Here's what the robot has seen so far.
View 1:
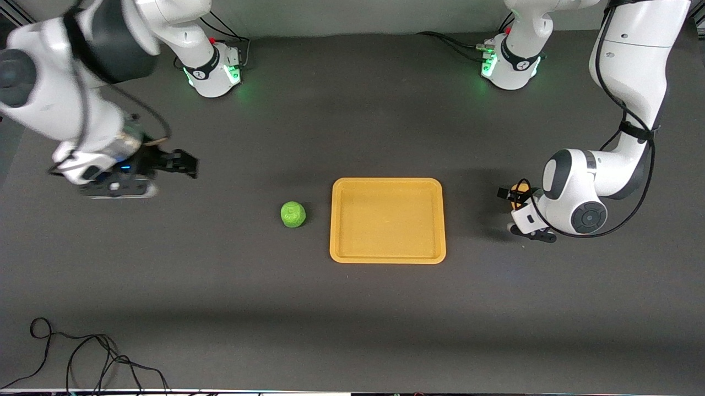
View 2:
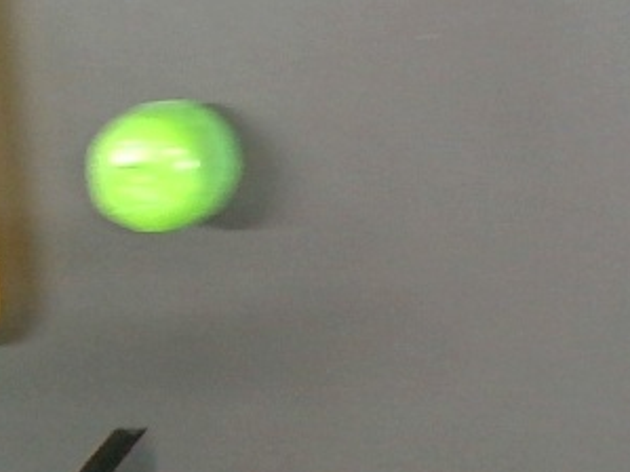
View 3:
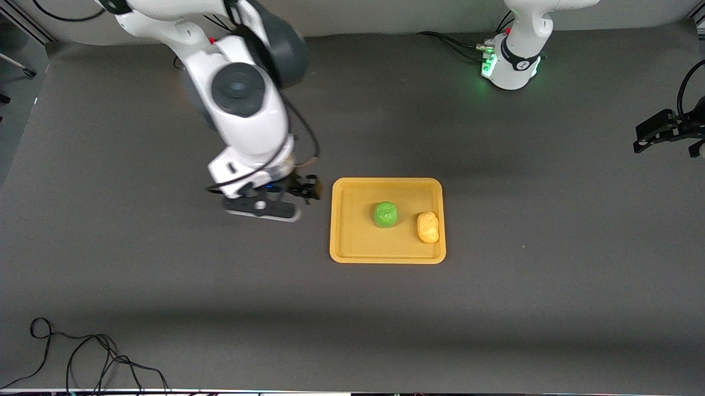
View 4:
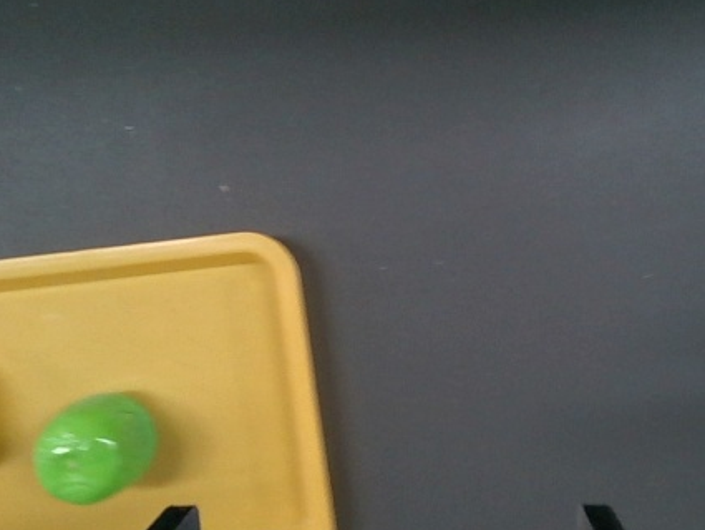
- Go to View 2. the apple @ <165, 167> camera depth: 17.4 inches
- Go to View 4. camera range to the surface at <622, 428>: 19.4 inches
